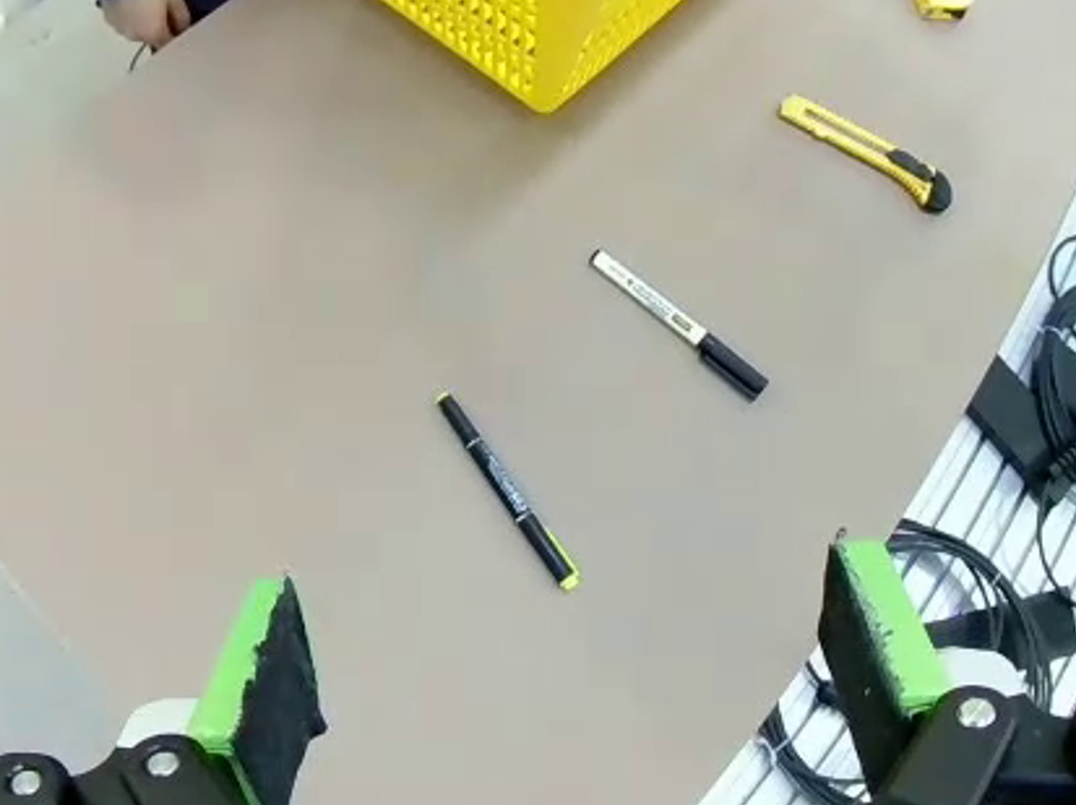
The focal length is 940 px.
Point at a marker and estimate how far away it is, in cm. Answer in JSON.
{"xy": [746, 379], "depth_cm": 56.9}
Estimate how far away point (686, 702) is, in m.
0.49
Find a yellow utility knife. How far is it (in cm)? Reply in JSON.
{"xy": [926, 183], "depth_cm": 64.6}
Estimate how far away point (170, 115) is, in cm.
62.5
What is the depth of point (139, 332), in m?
0.55
